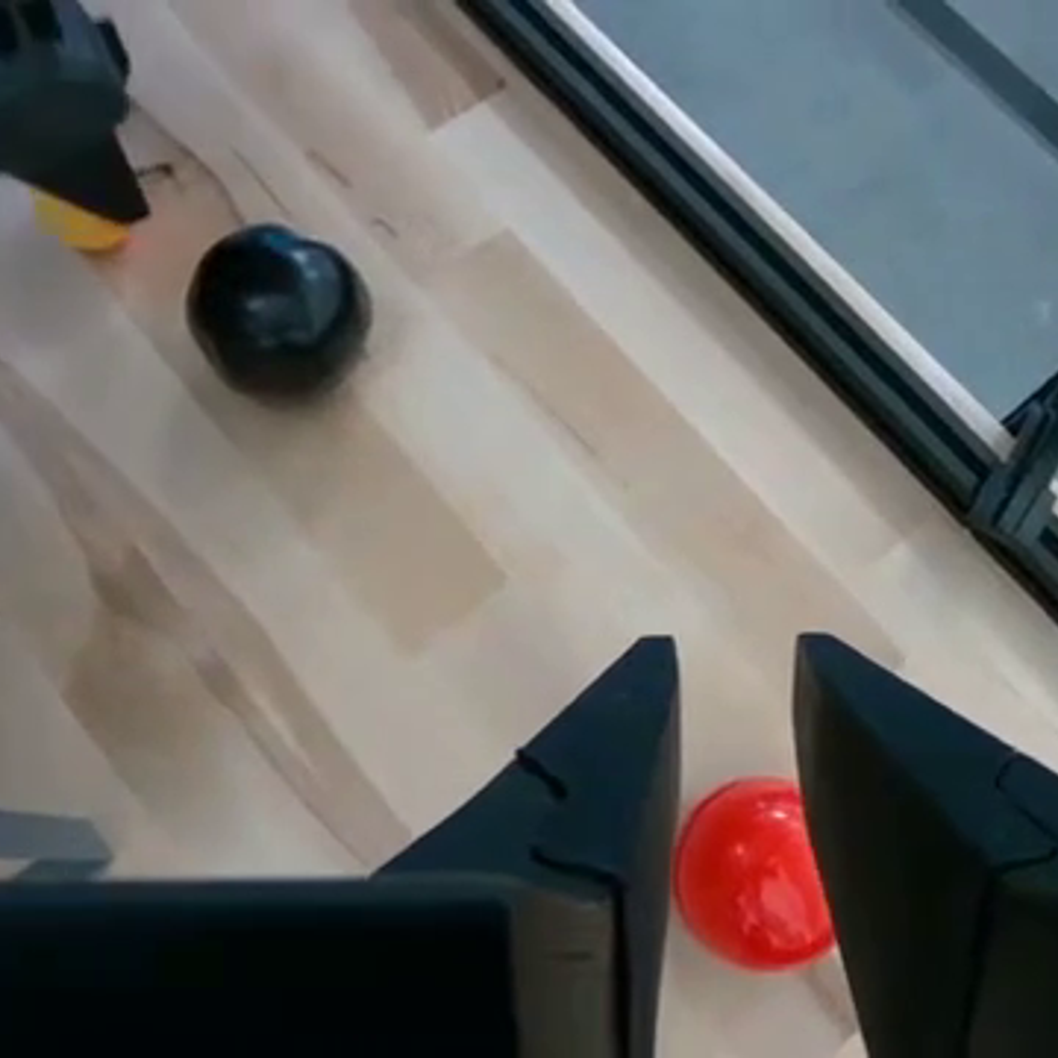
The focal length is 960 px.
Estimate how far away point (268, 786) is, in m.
0.299
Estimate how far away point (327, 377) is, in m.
0.320
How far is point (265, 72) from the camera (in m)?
0.386
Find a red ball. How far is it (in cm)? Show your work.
Pixel: (753, 877)
Edge pixels: (723, 785), (768, 968)
Span in pixels = √((768 − 723)² + (968 − 785)²) = 188 px
Physical span ≈ 5.2 cm
Depth = focal length × physical span / span in pixels = 960 × 5.2 / 188 = 26.6 cm
